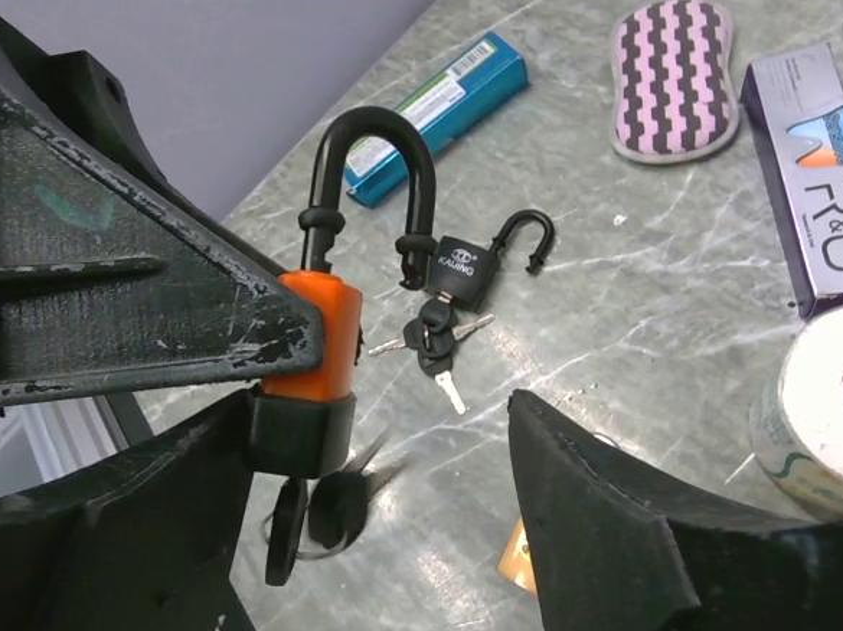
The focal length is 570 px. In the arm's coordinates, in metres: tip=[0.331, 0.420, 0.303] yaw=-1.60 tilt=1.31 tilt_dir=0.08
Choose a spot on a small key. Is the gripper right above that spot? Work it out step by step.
Small key: pixel (438, 369)
Where the gripper would land: (382, 401)
Offset right in the picture ≈ -0.082 m (as if seen from straight overhead; perspective puts the point's pixel right of the landing spot)
Offset up in the picture ≈ 0.112 m
Picture right, in the arm's axes = (cos(yaw), sin(yaw)) = (cos(-1.60), sin(-1.60)) = (-0.029, -1.000)
Picture up, in the arm's axes = (-sin(yaw), cos(yaw)) = (1.000, -0.029)
Move = offset right × picture right + offset up × picture up = -0.082 × (-0.029, -1.000) + 0.112 × (1.000, -0.029) = (0.114, 0.079) m
Target = tip + move = (0.331, 0.420) + (0.114, 0.079) = (0.445, 0.499) m
Distance to move = √(0.114² + 0.079²) = 0.139 m
Lined up (within 0.02 m)? 0.139 ≥ 0.02, so no
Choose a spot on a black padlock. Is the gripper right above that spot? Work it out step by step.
Black padlock: pixel (464, 268)
Where the gripper would land: (382, 401)
Offset right in the picture ≈ -0.050 m (as if seen from straight overhead; perspective puts the point's pixel right of the landing spot)
Offset up in the picture ≈ 0.184 m
Picture right, in the arm's axes = (cos(yaw), sin(yaw)) = (cos(-1.60), sin(-1.60)) = (-0.029, -1.000)
Picture up, in the arm's axes = (-sin(yaw), cos(yaw)) = (1.000, -0.029)
Move = offset right × picture right + offset up × picture up = -0.050 × (-0.029, -1.000) + 0.184 × (1.000, -0.029) = (0.185, 0.045) m
Target = tip + move = (0.331, 0.420) + (0.185, 0.045) = (0.516, 0.465) m
Distance to move = √(0.185² + 0.045²) = 0.190 m
Lined up (within 0.02 m)? 0.190 ≥ 0.02, so no
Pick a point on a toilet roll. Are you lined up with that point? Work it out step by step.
Toilet roll: pixel (803, 409)
Where the gripper would land: (382, 401)
Offset right in the picture ≈ 0.136 m
Offset up in the picture ≈ 0.032 m
Picture right, in the arm's axes = (cos(yaw), sin(yaw)) = (cos(-1.60), sin(-1.60)) = (-0.029, -1.000)
Picture up, in the arm's axes = (-sin(yaw), cos(yaw)) = (1.000, -0.029)
Move = offset right × picture right + offset up × picture up = 0.136 × (-0.029, -1.000) + 0.032 × (1.000, -0.029) = (0.028, -0.137) m
Target = tip + move = (0.331, 0.420) + (0.028, -0.137) = (0.359, 0.283) m
Distance to move = √(0.028² + (-0.137)²) = 0.140 m
Lined up (within 0.02 m)? 0.140 ≥ 0.02, so no
